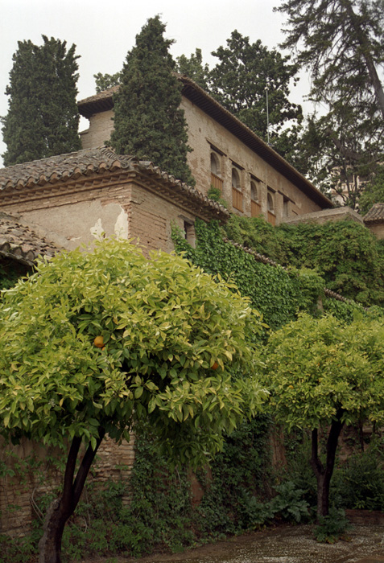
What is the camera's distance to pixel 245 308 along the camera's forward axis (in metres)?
6.13

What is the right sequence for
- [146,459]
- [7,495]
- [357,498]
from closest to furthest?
[7,495]
[146,459]
[357,498]

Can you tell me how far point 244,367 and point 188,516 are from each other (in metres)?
5.31

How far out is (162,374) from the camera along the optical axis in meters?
5.43

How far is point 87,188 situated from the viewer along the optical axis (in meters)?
11.2

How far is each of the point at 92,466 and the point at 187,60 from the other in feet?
90.5

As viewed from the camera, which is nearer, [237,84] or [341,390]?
[341,390]

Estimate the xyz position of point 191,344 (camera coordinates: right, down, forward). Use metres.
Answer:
(-0.01, 0.56, 5.54)

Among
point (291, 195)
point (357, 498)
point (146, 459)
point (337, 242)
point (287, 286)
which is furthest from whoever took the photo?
point (291, 195)

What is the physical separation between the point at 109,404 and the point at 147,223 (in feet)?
20.0

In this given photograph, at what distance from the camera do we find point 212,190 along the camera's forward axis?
816 inches

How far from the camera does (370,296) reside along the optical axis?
22297mm

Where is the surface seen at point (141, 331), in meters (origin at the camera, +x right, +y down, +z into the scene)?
(-0.43, 0.43, 5.34)

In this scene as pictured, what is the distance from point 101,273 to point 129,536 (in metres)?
5.08

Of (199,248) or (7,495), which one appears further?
(199,248)

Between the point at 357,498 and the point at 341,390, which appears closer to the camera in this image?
the point at 341,390

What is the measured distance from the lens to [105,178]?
10992mm

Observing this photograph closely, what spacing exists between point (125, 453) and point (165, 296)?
499cm

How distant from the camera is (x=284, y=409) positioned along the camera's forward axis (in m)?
10.6

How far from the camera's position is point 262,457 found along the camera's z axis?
12.8 meters

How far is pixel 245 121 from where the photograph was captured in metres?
30.7

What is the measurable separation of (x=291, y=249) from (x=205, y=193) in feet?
15.0

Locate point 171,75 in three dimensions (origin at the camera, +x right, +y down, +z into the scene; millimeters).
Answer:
(-637, -6282, 18969)
